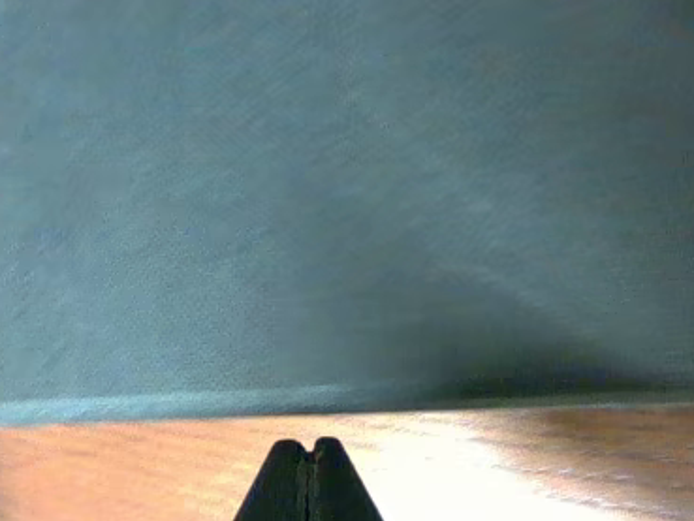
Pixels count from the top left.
Question: how much farther is point (x=653, y=493) compared to point (x=204, y=399)
In cm, please. Answer in a sentence.
Answer: Point (x=653, y=493) sits deeper in the scene than point (x=204, y=399), by 4.6 cm.

Question: Looking at this photo, would you say point (x=222, y=495) is nearer to the camera than point (x=87, y=399)?
Answer: no

Question: Relative to the camera, is point (x=179, y=399) farther off than point (x=401, y=478)?
Answer: no

Question: Judge whether point (x=196, y=501) lies more than 30 cm away from the camera.
Answer: no

